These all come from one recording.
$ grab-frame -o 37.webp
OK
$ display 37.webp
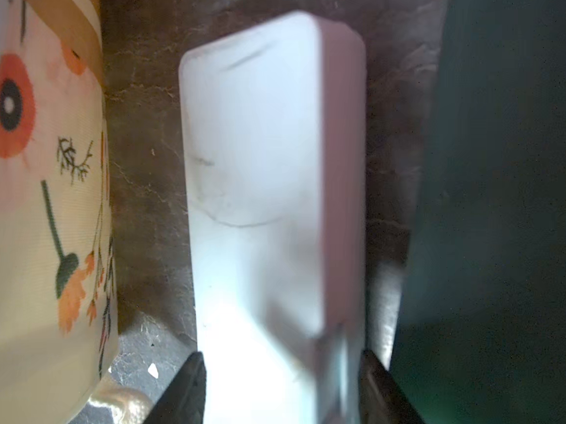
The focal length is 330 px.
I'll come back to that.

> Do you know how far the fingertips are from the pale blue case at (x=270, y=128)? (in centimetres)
about 6.7 cm
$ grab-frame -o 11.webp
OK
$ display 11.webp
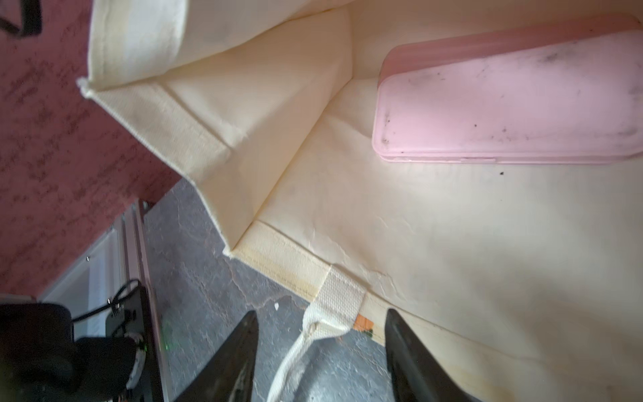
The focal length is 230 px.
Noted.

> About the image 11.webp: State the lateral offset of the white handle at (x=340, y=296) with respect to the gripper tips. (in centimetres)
right: 1.8 cm
